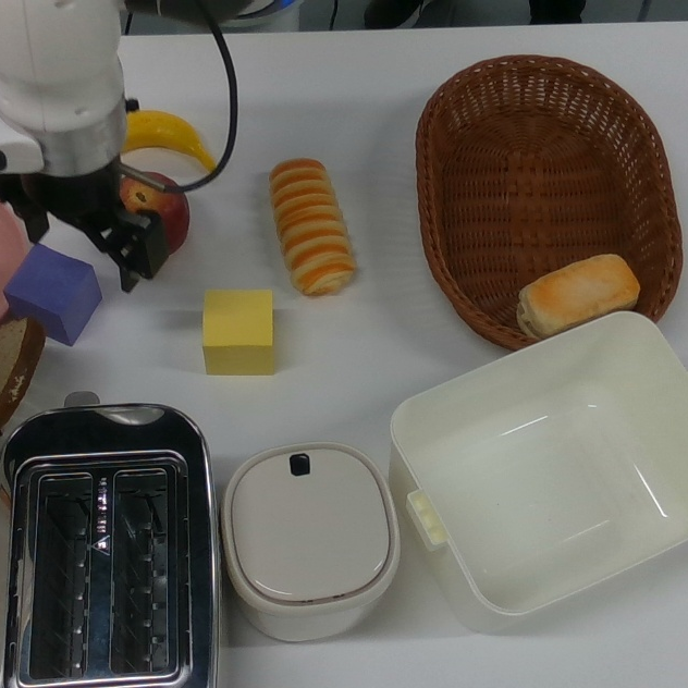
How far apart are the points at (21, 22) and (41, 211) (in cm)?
23.9
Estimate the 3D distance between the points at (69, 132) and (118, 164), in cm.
8.6
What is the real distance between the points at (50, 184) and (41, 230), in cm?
15.9
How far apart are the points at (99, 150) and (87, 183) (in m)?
0.040
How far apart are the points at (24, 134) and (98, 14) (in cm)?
10.7
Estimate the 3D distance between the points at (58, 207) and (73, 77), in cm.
14.2
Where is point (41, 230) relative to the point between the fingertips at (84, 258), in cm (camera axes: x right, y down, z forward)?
-3.6, -2.4, 0.0
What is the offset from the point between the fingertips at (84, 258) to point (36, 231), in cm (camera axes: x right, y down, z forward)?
-3.9, -2.2, -0.9
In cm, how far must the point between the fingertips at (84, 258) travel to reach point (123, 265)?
7.0
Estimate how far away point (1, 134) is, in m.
0.630
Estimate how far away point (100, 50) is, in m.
0.579
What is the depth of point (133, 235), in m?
0.735
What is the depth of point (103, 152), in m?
0.660
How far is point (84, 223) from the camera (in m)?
0.746
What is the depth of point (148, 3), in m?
0.633
